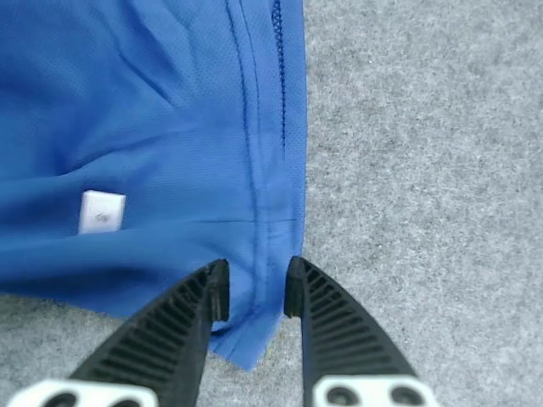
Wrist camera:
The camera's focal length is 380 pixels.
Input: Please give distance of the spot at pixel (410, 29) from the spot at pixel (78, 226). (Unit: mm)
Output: Around 176 mm.
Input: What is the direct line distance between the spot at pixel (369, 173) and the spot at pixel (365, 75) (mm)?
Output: Just about 47 mm.
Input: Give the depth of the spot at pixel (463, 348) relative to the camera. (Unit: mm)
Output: It's about 177 mm away.
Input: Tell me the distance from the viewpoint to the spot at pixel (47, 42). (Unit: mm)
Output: Looks like 155 mm.
